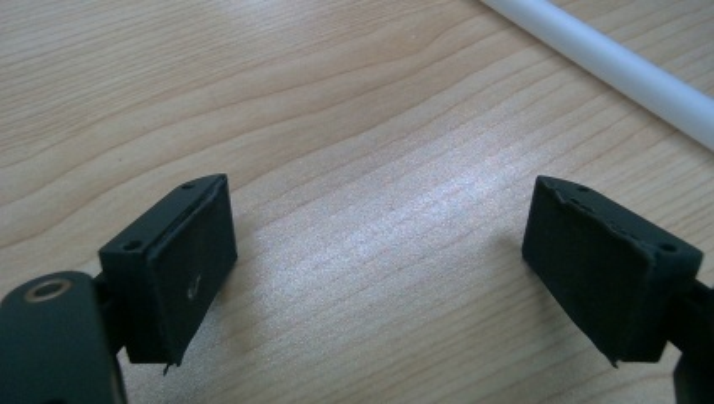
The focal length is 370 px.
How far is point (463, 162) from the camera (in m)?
0.116
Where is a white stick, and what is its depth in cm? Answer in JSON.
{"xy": [640, 79], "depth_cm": 12.2}
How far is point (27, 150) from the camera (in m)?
0.116
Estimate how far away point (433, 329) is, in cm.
9.5
